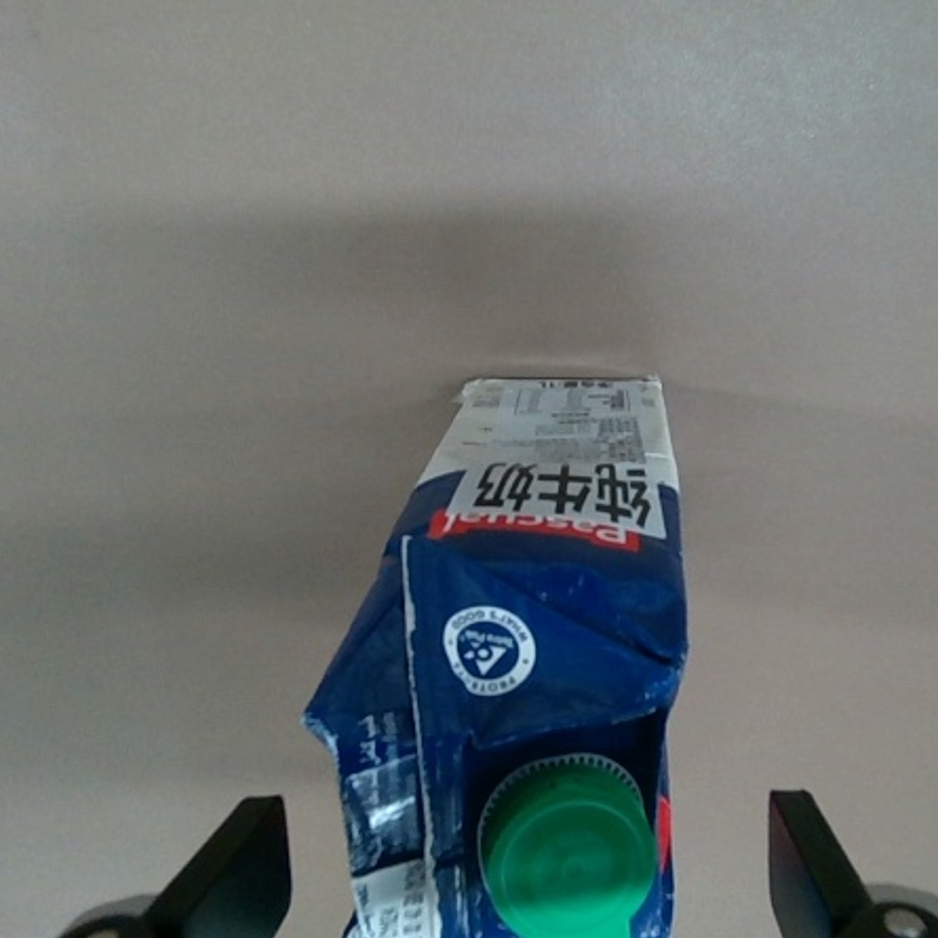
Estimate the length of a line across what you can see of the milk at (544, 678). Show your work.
Physical size ≈ 6.3 cm
Edges: (323, 678), (679, 678)
Apparent size = 679 - 323 = 356 px
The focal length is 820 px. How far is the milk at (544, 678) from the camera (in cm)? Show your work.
Depth = focal length · physical size / apparent size = 820 · 6.3 / 356 = 14.5 cm
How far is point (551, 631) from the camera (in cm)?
15.1
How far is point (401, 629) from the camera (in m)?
0.147
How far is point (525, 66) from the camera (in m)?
0.271
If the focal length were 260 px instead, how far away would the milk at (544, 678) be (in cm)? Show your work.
Depth = focal length · physical size / apparent size = 260 · 6.3 / 356 = 4.6 cm
